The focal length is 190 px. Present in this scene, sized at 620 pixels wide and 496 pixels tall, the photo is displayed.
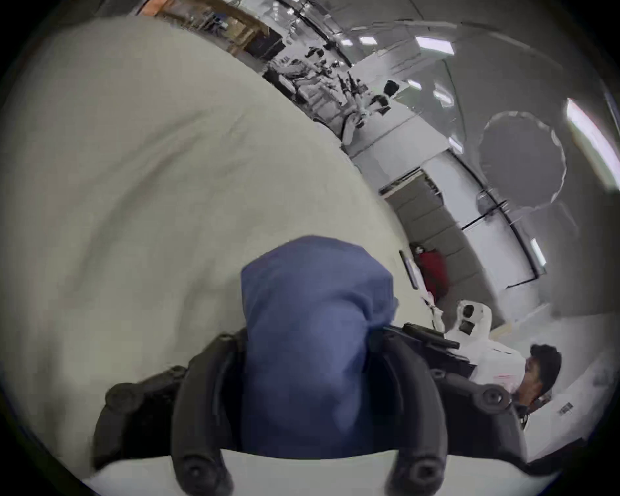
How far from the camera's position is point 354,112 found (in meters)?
2.004

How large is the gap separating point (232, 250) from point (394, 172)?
309.9 centimetres

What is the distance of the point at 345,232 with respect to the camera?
1.034 feet

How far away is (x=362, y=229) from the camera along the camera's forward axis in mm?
415

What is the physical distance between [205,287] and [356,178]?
31.26 inches

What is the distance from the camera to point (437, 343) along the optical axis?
5.05 inches

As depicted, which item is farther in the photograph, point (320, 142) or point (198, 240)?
point (320, 142)

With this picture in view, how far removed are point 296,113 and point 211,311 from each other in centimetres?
76.7

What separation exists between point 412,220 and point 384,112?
6.213 ft

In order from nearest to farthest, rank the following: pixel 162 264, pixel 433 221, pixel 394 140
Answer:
pixel 162 264 → pixel 433 221 → pixel 394 140

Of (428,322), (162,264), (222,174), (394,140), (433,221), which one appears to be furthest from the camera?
(394,140)

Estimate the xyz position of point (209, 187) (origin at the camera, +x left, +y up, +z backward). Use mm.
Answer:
(84, 50, -135)

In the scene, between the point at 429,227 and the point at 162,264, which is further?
the point at 429,227

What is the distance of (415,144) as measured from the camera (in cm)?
241.8

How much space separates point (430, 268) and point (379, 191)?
7.414 ft

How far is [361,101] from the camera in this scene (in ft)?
5.703

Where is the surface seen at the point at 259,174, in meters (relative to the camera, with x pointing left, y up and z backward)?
(0.059, 0.086, -0.202)

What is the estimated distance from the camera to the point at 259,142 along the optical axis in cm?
24.5

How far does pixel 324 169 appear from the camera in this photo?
0.435 m

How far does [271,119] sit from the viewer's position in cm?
34.4

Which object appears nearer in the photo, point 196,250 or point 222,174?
point 196,250

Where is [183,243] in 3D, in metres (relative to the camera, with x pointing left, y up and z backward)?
(0.078, 0.003, -0.098)

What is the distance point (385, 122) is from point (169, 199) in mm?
3974
